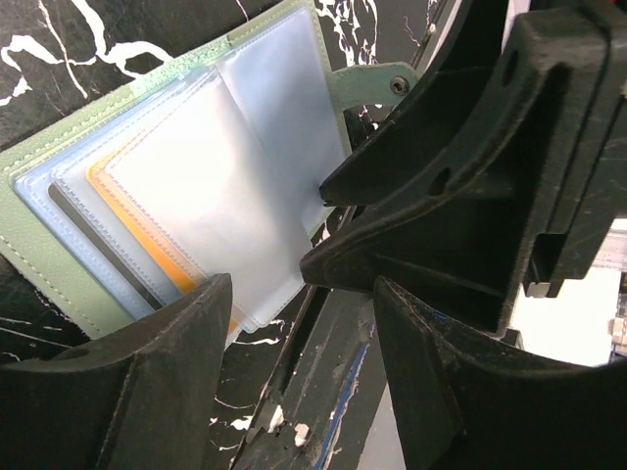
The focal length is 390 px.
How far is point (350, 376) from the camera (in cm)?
26.4
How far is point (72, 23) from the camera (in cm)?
11.1
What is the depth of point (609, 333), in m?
1.82
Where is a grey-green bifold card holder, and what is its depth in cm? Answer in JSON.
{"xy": [183, 178], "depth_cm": 13.2}
